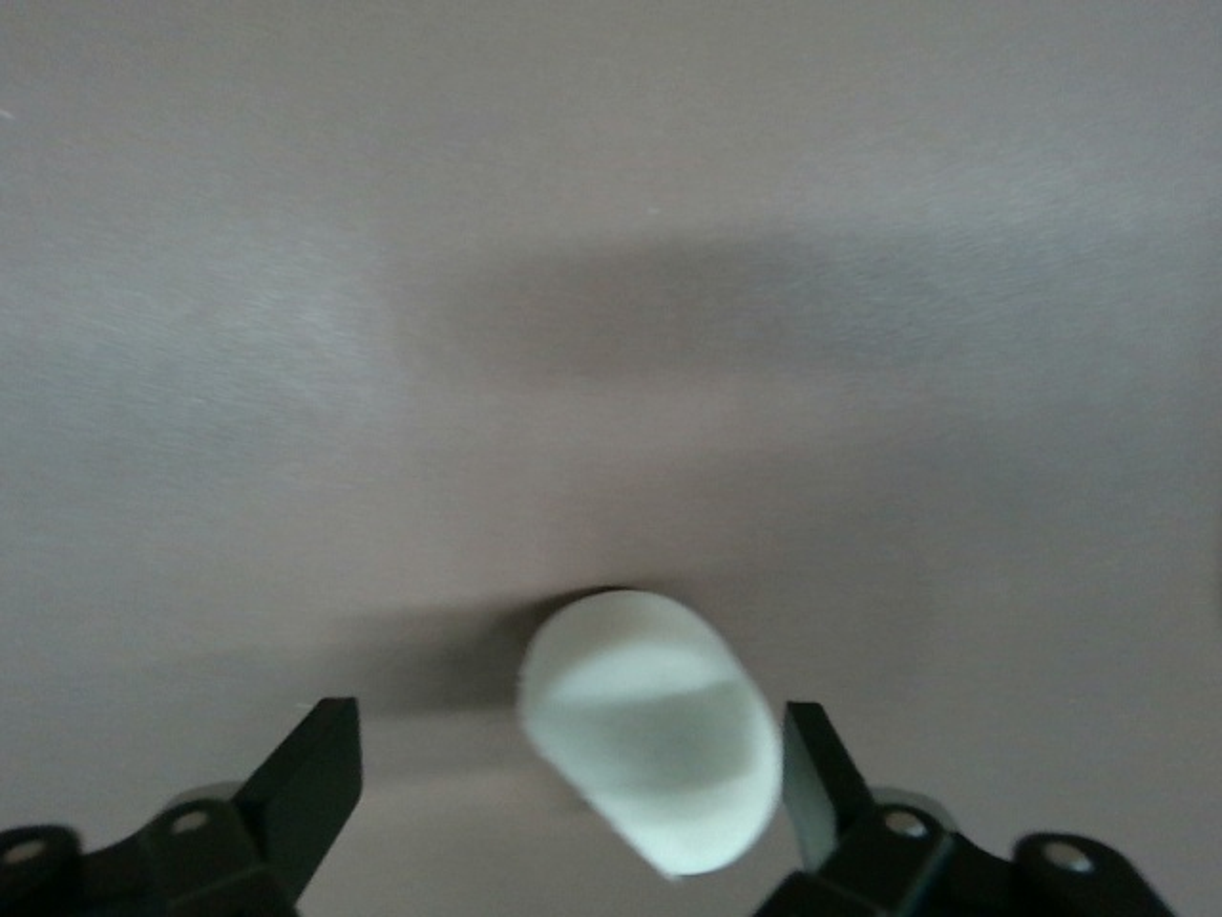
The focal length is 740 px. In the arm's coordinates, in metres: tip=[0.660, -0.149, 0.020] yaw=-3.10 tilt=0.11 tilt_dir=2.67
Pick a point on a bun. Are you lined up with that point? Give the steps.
Bun: at (648, 755)
Spot straight below the gripper: (570, 746)
Gap right in the picture: about 0.016 m
Gap up in the picture: about 0.001 m
Picture right, in the arm's axes = (cos(yaw), sin(yaw)) = (cos(-3.10), sin(-3.10)) = (-0.999, -0.042)
Picture up, in the arm's axes = (-sin(yaw), cos(yaw)) = (0.042, -0.999)
Move = gap right * picture right + gap up * picture up = 0.016 * (-0.999, -0.042) + 0.001 * (0.042, -0.999) = (-0.016, -0.002) m
Goal = tip + move = (0.660, -0.149) + (-0.016, -0.002) = (0.644, -0.151) m
Length of the move = sqrt((-0.016)^2 + (-0.002)^2) = 0.016 m
Lined up (within 0.02 m)? 0.016 < 0.02, so yes
